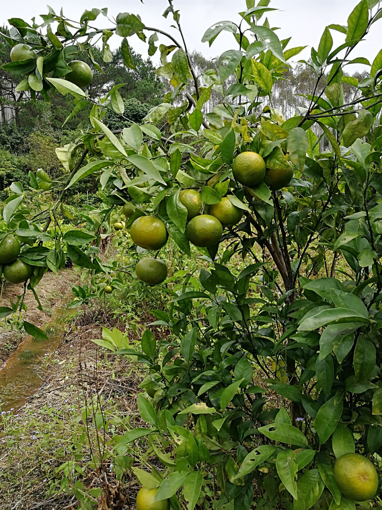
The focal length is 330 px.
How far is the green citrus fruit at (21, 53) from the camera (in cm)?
60.3
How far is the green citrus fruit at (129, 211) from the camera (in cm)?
64.4
